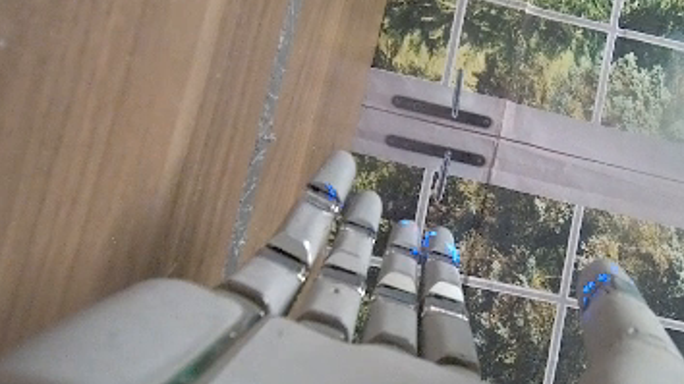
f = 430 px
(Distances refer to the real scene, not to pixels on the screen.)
(1) Any idea how far point x=93, y=261 is from point x=109, y=228? A rough figure will do.
Solution: 11 mm
(2) Tell me how far into the scene point x=6, y=168 sits, measured from the camera. A rough figure will do.
Solution: 138 mm
(3) Which one's nearer, point x=138, y=137 or point x=474, y=109?
Solution: Point x=138, y=137
(4) What's the z-distance of point x=93, y=261 from the camera? A rough figure will do.
Solution: 174 mm
(5) Let me know the depth of point x=109, y=228. A rough figure will do.
Solution: 178 mm
(6) Estimate, in the real 3D scene, the distance from point x=6, y=168 to point x=534, y=53. A rough figure will do.
Solution: 528 mm
(7) What's the depth to point x=534, y=53? A rough figure will do.
Solution: 523 mm
